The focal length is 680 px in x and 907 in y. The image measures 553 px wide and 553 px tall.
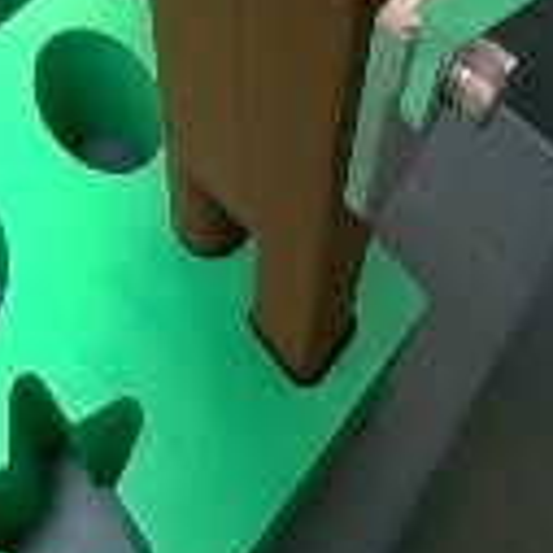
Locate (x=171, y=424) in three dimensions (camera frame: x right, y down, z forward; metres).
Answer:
(-0.031, 0.033, 0.203)

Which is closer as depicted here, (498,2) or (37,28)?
(498,2)

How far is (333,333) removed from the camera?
0.198m

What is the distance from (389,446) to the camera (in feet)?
0.866

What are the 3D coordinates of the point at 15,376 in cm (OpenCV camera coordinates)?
(-7.9, 2.3, 20.1)

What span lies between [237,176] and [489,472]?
5.11 inches

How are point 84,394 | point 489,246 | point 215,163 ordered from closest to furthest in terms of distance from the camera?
point 215,163 < point 84,394 < point 489,246

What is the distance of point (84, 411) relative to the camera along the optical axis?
0.201 metres

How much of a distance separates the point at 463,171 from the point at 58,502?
7.86 inches

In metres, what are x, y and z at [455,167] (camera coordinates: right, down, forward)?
(0.079, -0.037, 0.311)

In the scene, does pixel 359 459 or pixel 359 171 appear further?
pixel 359 459

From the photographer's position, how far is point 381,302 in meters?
0.225

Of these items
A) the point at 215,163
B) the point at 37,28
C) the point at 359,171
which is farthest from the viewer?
the point at 37,28

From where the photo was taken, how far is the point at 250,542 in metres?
0.195

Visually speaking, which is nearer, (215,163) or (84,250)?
(215,163)

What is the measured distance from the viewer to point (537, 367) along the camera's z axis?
26.1cm

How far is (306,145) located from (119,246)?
4.01 inches

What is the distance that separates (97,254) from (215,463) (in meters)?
0.063

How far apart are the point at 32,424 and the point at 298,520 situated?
0.096 meters

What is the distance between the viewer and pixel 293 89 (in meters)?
0.130

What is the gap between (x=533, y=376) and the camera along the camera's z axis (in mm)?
260

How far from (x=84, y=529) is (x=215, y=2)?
0.158 metres

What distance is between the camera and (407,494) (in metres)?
0.259
